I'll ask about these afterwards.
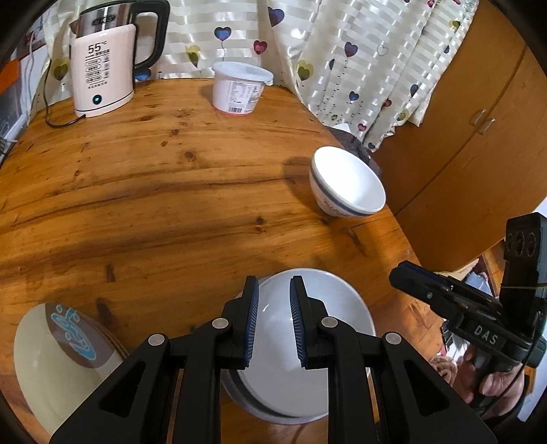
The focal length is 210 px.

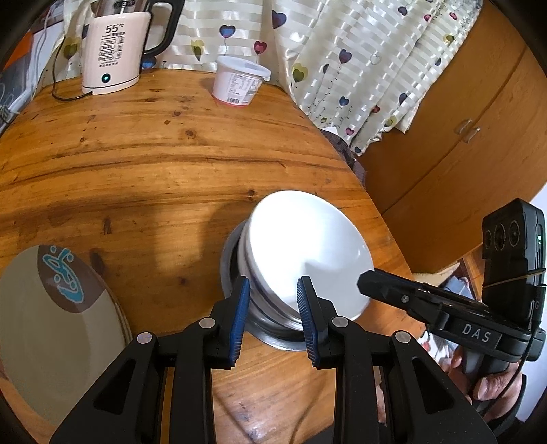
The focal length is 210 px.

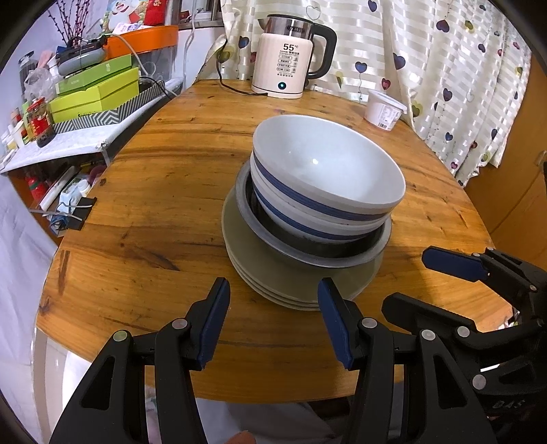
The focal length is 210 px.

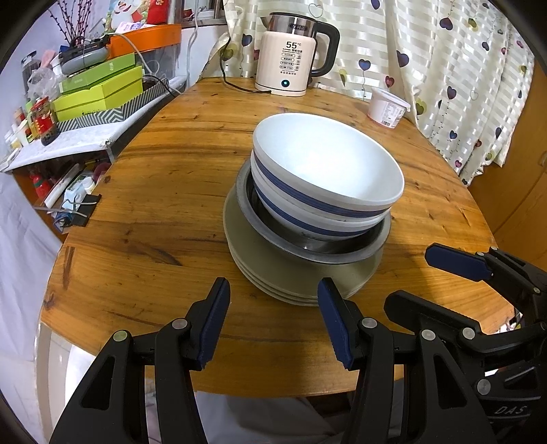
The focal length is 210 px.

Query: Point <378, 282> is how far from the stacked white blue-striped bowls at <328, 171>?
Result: ~12.0 cm
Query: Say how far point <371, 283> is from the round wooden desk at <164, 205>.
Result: 23.3 cm or so.
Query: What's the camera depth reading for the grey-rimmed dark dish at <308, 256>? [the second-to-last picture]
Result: I'd say 12.2 cm.
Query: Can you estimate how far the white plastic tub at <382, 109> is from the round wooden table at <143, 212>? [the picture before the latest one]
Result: I'd say 56.0 cm.
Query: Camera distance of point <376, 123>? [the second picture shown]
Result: Roughly 79.1 cm from the viewpoint.
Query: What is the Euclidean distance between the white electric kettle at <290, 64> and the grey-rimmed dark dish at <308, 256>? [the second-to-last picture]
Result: 50.1 cm or so.
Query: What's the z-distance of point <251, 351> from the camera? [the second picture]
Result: It's about 16.1 cm away.
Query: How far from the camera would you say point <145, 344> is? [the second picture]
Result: About 6.2 cm.
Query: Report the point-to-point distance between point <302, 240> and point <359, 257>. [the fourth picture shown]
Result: Looks like 4.1 cm.
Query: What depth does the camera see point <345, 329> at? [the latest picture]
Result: It's about 7.4 cm away.
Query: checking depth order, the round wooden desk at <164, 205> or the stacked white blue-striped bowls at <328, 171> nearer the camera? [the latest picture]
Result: The stacked white blue-striped bowls sits closer.
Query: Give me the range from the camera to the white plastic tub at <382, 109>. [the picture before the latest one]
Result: Estimated at 42.1 cm.
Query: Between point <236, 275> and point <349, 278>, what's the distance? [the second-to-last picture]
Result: ~9.3 cm
